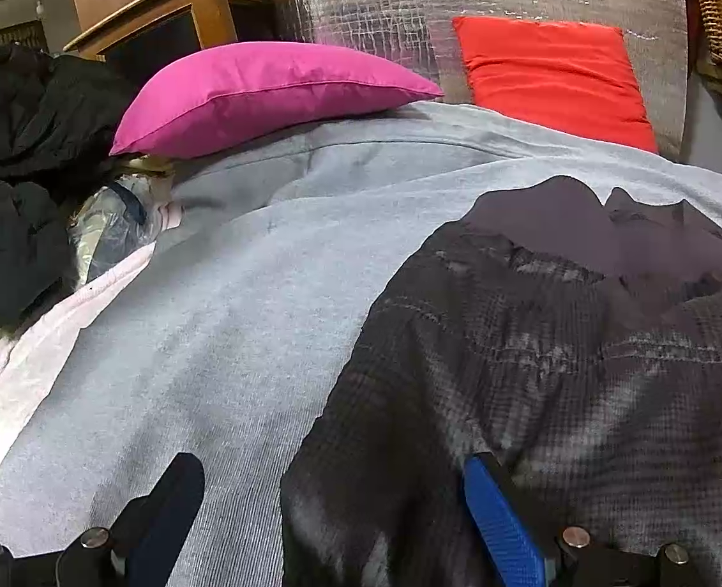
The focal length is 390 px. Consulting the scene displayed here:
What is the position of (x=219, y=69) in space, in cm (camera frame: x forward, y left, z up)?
(38.3, 15.6, 26.9)

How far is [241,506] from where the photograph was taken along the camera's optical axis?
0.504ft

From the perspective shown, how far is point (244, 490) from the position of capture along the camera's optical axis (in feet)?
0.525

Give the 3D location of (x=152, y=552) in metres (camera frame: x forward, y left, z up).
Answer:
(0.062, 0.045, -0.054)

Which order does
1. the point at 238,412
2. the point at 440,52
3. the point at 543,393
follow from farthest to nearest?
the point at 440,52 → the point at 238,412 → the point at 543,393

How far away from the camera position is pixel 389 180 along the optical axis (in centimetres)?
45.8

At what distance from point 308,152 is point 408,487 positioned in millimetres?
456

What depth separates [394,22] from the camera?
761 mm

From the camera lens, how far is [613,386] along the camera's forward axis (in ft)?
0.426

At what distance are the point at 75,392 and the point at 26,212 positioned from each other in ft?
0.799

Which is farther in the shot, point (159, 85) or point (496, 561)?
point (159, 85)

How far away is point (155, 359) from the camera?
25.1 cm

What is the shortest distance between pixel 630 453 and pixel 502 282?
0.111 meters

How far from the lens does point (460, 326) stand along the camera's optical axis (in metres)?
0.167

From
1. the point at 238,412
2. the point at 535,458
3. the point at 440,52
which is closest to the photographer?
the point at 535,458

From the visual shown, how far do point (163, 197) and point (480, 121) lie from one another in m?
0.468

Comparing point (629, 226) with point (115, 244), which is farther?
point (115, 244)

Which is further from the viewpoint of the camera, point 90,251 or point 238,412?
point 90,251

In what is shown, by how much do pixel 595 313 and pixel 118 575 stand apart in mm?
209

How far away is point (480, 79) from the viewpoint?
69.3cm

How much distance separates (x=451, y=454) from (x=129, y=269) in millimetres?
449

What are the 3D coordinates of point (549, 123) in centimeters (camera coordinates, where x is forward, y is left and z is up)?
(62.1, -34.9, 32.5)

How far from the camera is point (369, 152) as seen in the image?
473 millimetres
